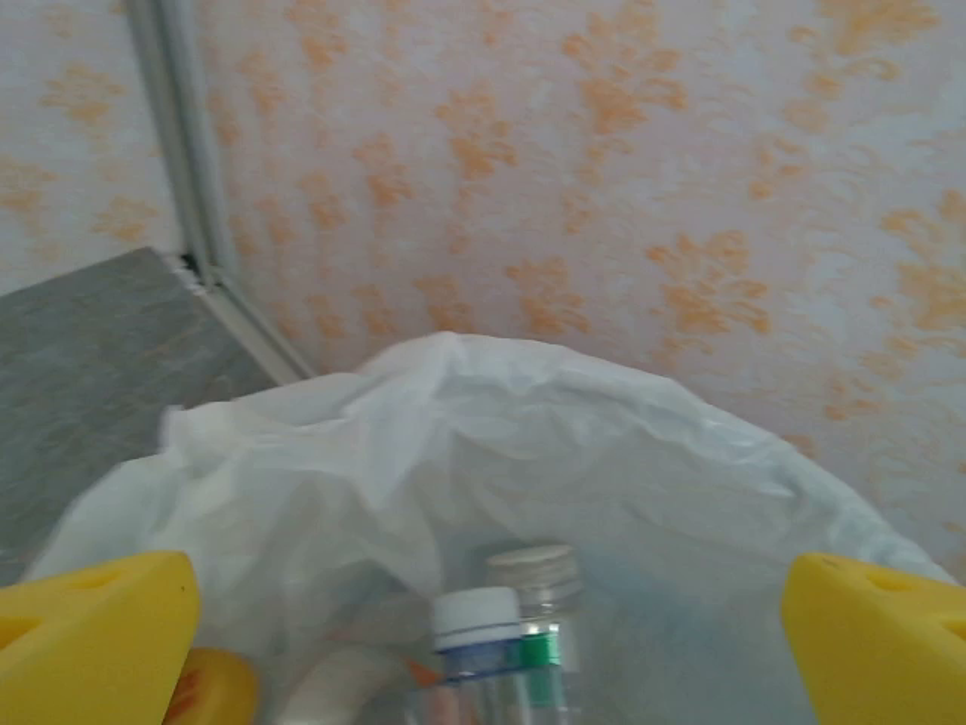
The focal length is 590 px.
Question: Based on this photo, does the end effector appear left of the grey cap near (536, 582)? Reply YES or NO.
Answer: YES

Question: Express, in the camera's frame, the shift needed to bring the white-capped bottle near (480, 635) to the location of the bin near (498, 438): left/right, up/down, forward/back. Measure in inches. Positive means right and down and forward.
Answer: [0.3, -2.7, 0.2]

Question: In the image, to move the grey cap near (536, 582) to the bin near (498, 438), is the direction down or up?
Answer: up

